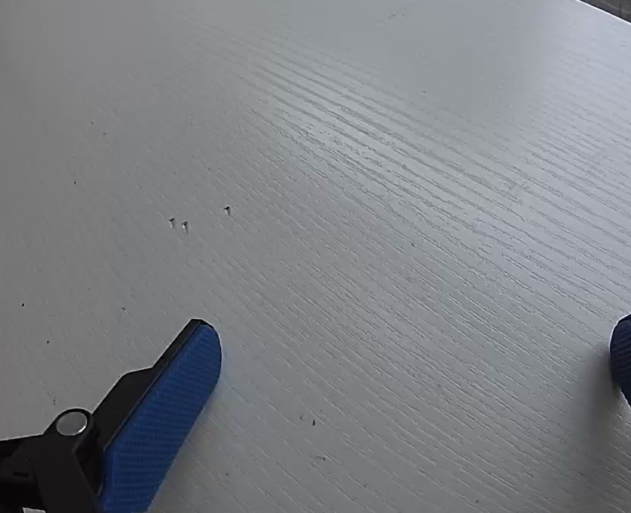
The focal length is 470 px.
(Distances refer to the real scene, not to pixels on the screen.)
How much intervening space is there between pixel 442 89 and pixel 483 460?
0.400 ft

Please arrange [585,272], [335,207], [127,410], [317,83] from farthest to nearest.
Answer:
[317,83], [335,207], [585,272], [127,410]

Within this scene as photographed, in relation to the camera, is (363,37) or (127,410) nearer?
(127,410)

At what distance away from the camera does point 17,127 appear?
0.199 m

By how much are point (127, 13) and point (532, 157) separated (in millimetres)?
231

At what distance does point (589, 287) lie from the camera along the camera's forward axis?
0.111 metres

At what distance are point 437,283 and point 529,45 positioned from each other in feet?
0.361

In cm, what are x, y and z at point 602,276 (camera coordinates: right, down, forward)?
(7.8, 0.8, 11.1)

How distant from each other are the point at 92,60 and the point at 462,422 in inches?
9.20

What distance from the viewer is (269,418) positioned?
0.114m

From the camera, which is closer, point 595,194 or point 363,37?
point 595,194

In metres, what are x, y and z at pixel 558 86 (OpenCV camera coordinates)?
(0.087, -0.061, 0.145)

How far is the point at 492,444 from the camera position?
99 mm

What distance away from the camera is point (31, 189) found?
17.3cm

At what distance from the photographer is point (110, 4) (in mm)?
243

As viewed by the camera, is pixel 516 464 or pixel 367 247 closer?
pixel 516 464

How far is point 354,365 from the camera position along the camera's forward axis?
116mm

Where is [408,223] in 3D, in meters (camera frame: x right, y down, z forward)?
(0.027, -0.009, 0.132)

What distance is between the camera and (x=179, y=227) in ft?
0.482

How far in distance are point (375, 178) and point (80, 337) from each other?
0.352 ft

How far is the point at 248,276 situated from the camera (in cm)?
13.3

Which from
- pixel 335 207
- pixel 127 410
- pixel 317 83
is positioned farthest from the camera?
pixel 317 83

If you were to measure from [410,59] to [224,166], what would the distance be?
0.263ft
